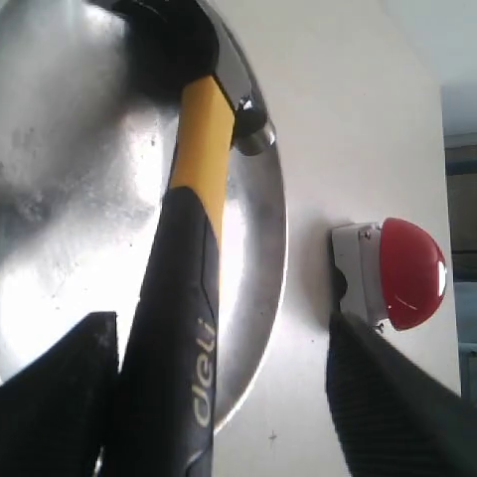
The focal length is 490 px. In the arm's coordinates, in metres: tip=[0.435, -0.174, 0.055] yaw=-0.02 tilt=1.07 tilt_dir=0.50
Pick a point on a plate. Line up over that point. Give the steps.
Plate: pixel (56, 139)
Spot straight below the gripper: (39, 326)
Error right in the image: about 0.005 m
Error up in the image: about 0.062 m
Image right, in the arm's axes = (cos(yaw), sin(yaw)) = (cos(-0.02), sin(-0.02)) = (1.000, -0.020)
Image up, in the arm's axes = (-sin(yaw), cos(yaw)) = (0.020, 1.000)
Move = error right * image right + error up * image up = 0.005 * (1.000, -0.020) + 0.062 * (0.020, 1.000) = (0.006, 0.062) m
New position = tip + move = (0.435, -0.174) + (0.006, 0.062) = (0.441, -0.112) m
Length of the move = sqrt(0.006^2 + 0.062^2) = 0.062 m
Lined up to begin with (within 0.02 m)? 0.062 >= 0.02, so no
